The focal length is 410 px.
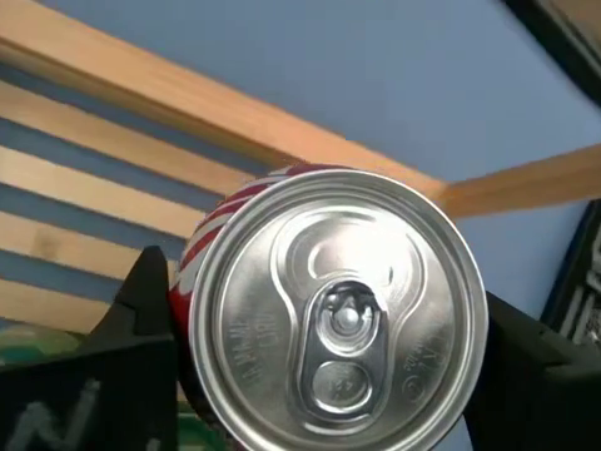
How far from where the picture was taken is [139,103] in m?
0.185

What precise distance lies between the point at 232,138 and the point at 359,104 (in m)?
0.090

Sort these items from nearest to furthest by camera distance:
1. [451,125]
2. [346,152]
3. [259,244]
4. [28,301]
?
[259,244], [28,301], [346,152], [451,125]

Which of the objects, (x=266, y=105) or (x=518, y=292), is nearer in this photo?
(x=266, y=105)

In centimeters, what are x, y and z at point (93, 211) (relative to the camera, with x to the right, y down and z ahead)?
(-9.4, -0.6, 18.6)

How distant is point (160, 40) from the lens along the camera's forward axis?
207 millimetres

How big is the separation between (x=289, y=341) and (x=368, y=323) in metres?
0.016

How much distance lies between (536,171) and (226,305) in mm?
166

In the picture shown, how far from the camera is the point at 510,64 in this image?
0.984 ft

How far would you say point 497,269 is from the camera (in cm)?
27.3

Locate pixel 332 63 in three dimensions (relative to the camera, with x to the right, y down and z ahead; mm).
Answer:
(19, -97, 242)

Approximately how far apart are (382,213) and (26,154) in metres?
0.169

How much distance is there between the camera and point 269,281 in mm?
77

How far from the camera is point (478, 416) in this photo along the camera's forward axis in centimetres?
8.3

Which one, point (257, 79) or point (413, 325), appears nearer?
point (413, 325)

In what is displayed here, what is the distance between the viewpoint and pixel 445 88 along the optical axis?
0.894 feet

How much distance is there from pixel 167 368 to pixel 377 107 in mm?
219

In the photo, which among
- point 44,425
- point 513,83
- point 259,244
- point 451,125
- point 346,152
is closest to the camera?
point 44,425

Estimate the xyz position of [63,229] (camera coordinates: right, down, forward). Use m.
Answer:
(-0.105, 0.002, 0.180)

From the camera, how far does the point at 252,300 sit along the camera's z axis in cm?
7.6

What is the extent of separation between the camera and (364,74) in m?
0.249

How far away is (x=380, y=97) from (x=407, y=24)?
6.1 cm

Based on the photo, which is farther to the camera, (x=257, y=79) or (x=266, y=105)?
(x=257, y=79)
